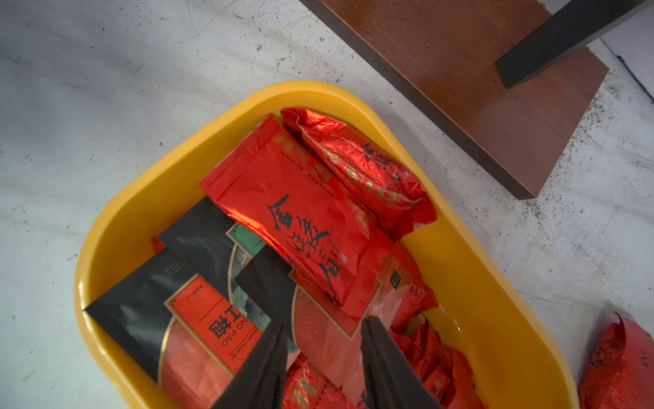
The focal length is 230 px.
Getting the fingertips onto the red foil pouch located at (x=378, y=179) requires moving 2.7cm right, 4.4cm up and 4.7cm forward.
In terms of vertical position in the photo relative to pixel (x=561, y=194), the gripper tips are further down.
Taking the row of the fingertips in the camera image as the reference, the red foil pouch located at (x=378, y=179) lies above it.
